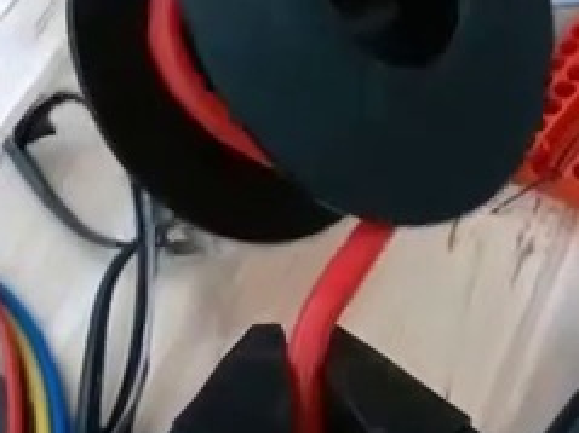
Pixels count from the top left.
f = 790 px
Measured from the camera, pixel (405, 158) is 10.2 cm away.
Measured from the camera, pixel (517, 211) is 25.8 cm away.
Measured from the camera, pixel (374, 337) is 24.4 cm away.
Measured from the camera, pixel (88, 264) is 27.9 cm away.
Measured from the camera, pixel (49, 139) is 31.6 cm away.
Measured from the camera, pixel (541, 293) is 24.2 cm away.
